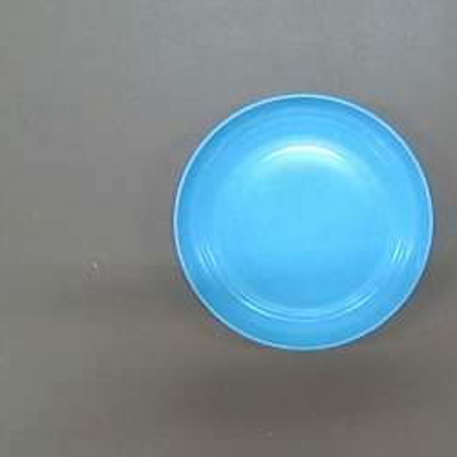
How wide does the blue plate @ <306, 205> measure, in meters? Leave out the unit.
0.197
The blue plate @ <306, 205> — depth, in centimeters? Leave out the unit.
55.7
